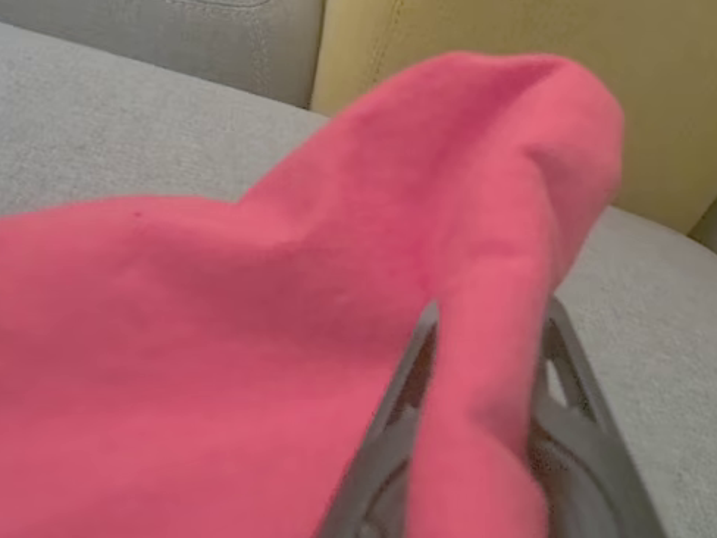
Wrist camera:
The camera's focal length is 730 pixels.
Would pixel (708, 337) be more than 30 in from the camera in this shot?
No
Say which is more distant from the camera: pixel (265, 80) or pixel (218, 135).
Pixel (265, 80)
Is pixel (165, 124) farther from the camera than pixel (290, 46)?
No
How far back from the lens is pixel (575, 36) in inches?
16.4 in
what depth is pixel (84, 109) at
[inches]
11.9 in
